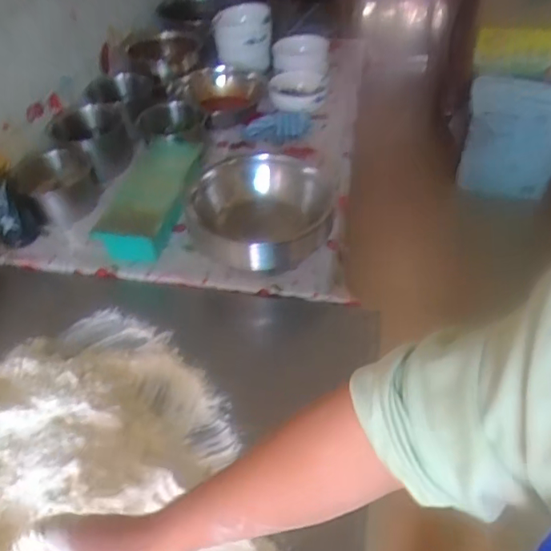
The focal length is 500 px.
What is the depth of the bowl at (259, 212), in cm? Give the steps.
Edge pixels: (185, 212), (334, 212)
Actual size: about 25.8 cm
Size in the image = 334 - 185 = 149 px
Distance = focal length * actual size / size in the image = 500 * 25.8 / 149 = 86.6 cm
